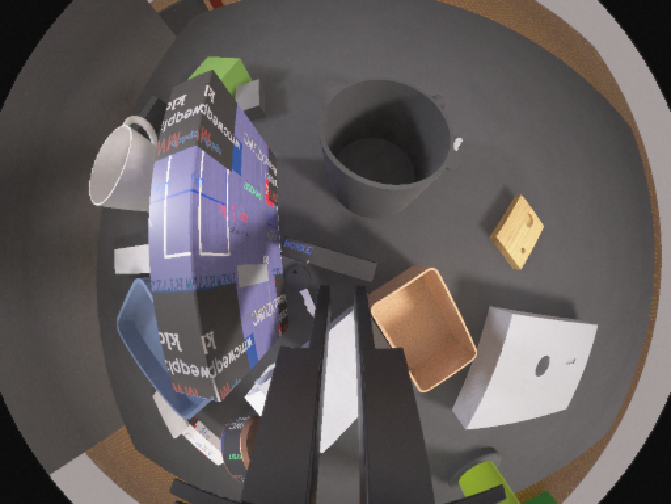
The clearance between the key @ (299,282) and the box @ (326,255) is 7 mm.
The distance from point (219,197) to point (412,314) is 189 mm.
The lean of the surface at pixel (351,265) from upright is 90°.
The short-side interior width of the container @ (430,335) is 57 mm.
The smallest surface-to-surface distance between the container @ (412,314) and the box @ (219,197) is 77 mm.
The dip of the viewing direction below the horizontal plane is 86°.
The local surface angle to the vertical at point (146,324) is 90°.
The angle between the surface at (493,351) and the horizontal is 89°.
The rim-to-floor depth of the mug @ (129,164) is 89 mm.
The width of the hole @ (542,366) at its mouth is 27 mm.
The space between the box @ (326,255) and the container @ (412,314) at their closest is 15 mm.
